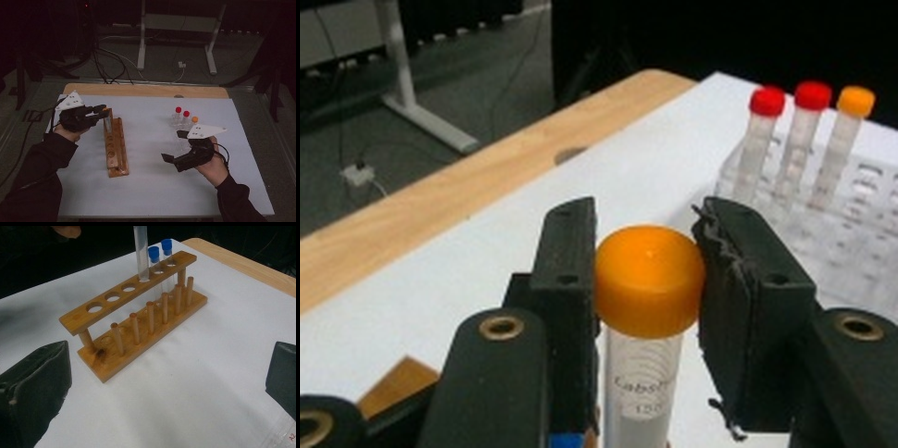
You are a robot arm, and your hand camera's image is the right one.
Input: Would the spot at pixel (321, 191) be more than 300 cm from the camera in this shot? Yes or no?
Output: no
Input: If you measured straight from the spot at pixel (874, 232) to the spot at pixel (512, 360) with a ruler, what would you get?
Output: 32.3 cm
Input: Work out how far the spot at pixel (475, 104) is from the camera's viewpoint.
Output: 193.0 cm
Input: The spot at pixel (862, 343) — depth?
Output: 6.6 cm
